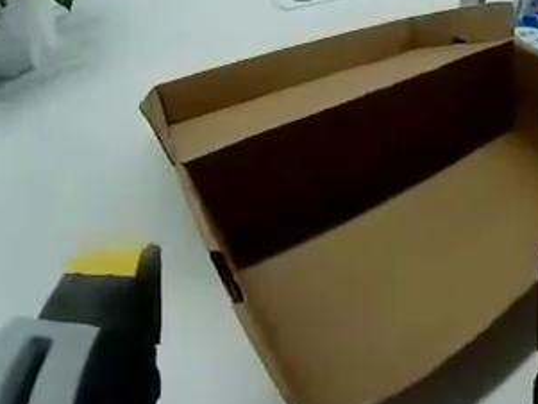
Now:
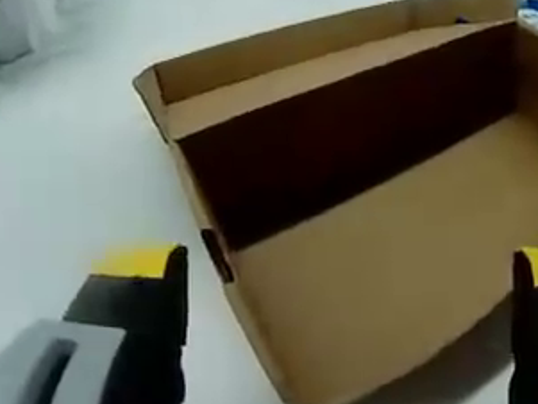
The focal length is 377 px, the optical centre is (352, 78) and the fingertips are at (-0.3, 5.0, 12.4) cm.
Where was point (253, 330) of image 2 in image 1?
[264, 348]
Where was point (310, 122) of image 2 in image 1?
[314, 143]
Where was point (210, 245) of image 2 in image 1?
[219, 267]
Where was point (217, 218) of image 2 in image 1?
[225, 240]
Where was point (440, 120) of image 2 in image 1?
[440, 140]
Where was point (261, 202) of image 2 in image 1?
[268, 223]
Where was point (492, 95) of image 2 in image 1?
[490, 114]
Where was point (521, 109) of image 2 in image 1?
[517, 128]
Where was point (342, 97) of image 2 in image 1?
[345, 119]
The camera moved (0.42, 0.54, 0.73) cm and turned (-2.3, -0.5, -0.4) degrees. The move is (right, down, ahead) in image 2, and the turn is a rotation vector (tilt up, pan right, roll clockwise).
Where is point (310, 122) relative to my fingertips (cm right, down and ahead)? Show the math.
Match in image 1: (314, 143)
Lens distortion: small
With the camera's turn undone = (314, 143) rotated by (2.3, 0.5, 0.4) degrees = (317, 127)
Shift in x = 317 - 310 = 7 px, too small to triangulate
Depth by eye ≈ 23.2 cm
Right of the camera = (x - centre x) * depth / focal length = (310 - 352) * 23.2 / 377 = -2.6 cm
Down from the camera = (y - centre y) * depth / focal length = (122 - 78) * 23.2 / 377 = 2.7 cm
Offset = (right, down, depth) - fingertips = (-2.6, 2.7, 23.2) - (-0.3, 5.0, 12.4) = (-2.3, -2.3, 10.8) cm
If I closed now, would that point be between the fingertips? no
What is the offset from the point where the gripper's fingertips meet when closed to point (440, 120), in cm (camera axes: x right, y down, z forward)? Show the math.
Match in image 1: (440, 140)
Lens distortion: small
With the camera's turn undone = (440, 140) rotated by (2.3, 0.5, 0.4) degrees = (443, 125)
Shift in y = 125 - 120 = 5 px, too small to triangulate
Depth by eye ≈ 31.0 cm
Right of the camera ≈ 7.4 cm
Down from the camera ≈ 3.6 cm
Offset = (right, down, depth) - fingertips = (7.4, 3.6, 31.0) - (-0.3, 5.0, 12.4) = (7.7, -1.4, 18.6) cm
If I closed now, would that point be between the fingertips? no
